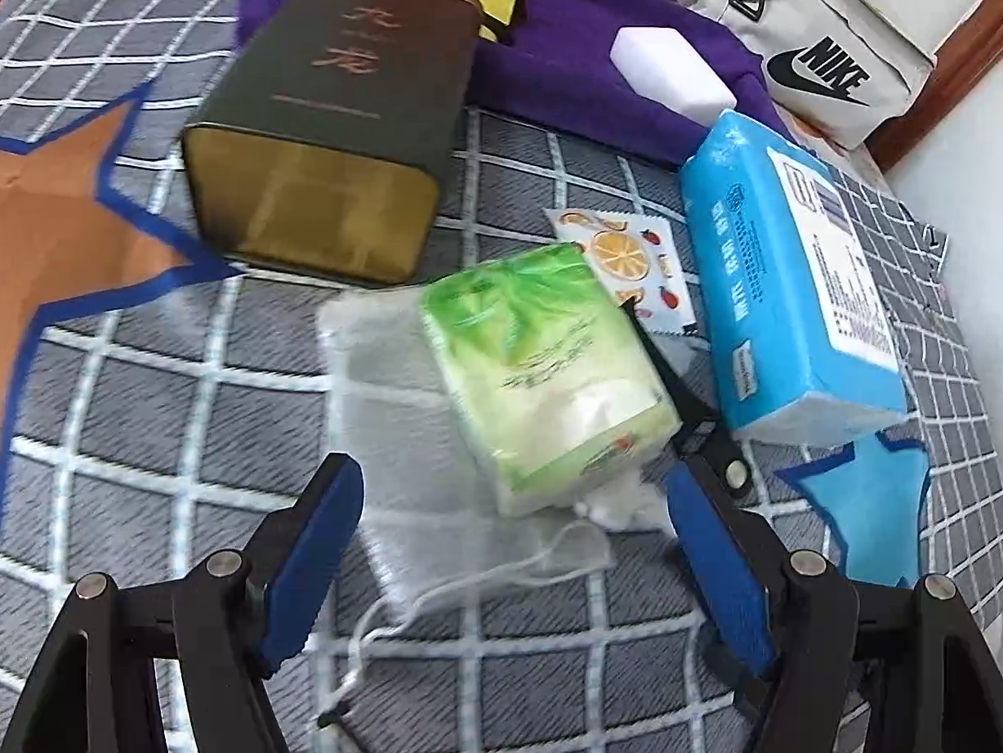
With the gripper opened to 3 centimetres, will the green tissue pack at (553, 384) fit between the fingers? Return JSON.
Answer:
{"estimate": false}
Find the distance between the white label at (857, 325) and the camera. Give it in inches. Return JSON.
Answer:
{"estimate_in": 7.1}
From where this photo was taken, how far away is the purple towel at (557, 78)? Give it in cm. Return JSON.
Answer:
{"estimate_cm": 22.1}
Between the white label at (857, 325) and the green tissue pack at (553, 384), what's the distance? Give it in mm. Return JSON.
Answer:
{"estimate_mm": 142}
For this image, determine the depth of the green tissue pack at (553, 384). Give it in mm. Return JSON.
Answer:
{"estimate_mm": 141}
